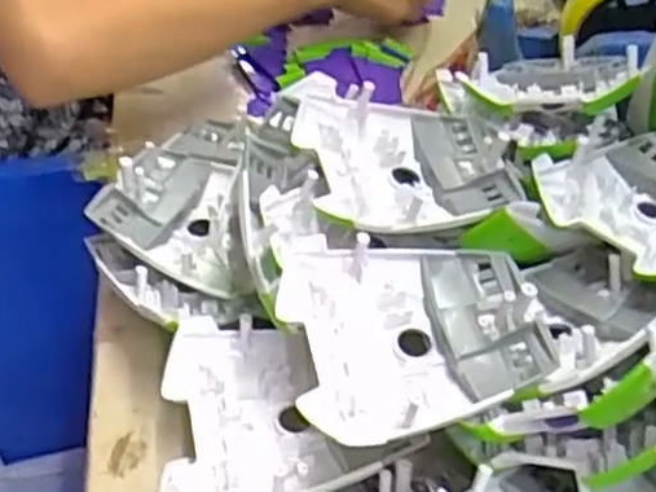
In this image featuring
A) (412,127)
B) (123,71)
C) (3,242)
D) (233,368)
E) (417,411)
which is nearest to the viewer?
(417,411)

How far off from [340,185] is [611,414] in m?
0.170

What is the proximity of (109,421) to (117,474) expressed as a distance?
30 mm

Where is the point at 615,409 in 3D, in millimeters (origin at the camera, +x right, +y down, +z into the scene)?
(108, 61, 310)

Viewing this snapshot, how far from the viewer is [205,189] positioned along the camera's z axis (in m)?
0.485

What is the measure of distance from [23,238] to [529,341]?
422 millimetres

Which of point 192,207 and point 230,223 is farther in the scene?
point 192,207

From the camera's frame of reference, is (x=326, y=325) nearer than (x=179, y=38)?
Yes

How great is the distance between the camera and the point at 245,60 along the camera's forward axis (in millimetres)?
657

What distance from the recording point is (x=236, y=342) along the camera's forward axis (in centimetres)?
40.0

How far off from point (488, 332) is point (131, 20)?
0.962 feet

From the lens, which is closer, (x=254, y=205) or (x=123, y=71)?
(x=254, y=205)

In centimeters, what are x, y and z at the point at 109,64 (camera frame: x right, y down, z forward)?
(-13.5, -11.2, 51.5)

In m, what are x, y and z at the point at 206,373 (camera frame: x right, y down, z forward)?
(-0.057, 0.060, 0.393)

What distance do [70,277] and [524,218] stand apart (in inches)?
15.81

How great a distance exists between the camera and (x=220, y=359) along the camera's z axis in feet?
1.299

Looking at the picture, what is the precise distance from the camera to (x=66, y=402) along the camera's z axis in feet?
2.536

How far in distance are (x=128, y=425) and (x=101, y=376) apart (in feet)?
0.121

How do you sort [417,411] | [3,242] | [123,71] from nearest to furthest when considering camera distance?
[417,411], [123,71], [3,242]

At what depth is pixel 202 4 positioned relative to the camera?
53.7cm

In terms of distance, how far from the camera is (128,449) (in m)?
0.393

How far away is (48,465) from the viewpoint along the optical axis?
809 millimetres

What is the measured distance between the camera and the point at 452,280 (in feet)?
1.256
